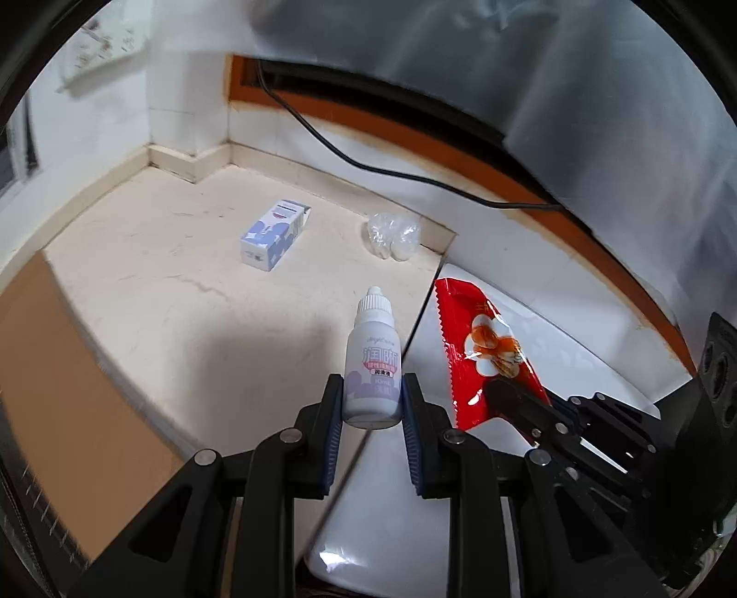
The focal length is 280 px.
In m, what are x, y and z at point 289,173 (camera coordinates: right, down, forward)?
(-0.117, -0.205, 0.386)

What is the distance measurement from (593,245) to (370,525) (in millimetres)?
382

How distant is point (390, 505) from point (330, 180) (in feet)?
1.29

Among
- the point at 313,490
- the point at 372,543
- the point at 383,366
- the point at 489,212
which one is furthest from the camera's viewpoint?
the point at 489,212

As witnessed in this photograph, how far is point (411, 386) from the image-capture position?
0.11 metres

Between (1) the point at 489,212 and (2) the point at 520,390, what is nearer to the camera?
(2) the point at 520,390

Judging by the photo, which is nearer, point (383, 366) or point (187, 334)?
point (383, 366)

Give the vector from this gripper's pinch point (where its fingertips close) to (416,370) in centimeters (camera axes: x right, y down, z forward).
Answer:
(4.9, 2.6, 14.2)

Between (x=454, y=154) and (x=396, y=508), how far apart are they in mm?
356

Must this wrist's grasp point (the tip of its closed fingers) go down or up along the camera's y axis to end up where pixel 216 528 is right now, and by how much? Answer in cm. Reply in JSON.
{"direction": "down", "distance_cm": 2.0}

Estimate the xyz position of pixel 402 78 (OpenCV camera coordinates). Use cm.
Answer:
(3.4, -21.6, 20.1)

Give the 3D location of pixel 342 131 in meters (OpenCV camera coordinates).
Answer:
(-0.030, -0.222, 0.308)

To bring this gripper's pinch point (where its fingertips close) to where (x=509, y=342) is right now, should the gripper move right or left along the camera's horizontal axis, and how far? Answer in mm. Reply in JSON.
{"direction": "right", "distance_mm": 77}

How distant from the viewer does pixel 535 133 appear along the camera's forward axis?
15.8 cm

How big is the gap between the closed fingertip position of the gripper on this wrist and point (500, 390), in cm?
7.0

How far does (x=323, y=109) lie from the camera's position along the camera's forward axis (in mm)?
292

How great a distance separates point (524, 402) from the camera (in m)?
0.12

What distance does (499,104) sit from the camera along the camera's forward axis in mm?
191

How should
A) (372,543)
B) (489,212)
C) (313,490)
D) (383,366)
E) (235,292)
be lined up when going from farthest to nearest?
1. (489,212)
2. (235,292)
3. (372,543)
4. (383,366)
5. (313,490)

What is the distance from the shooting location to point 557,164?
162 mm

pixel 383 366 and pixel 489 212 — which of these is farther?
pixel 489 212

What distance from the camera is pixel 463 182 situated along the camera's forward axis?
29.7cm

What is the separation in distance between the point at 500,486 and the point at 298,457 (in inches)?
2.31

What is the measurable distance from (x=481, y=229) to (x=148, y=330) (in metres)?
0.40

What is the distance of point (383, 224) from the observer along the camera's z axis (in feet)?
1.09

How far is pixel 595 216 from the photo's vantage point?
0.17 metres

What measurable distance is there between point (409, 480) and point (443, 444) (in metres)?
0.17
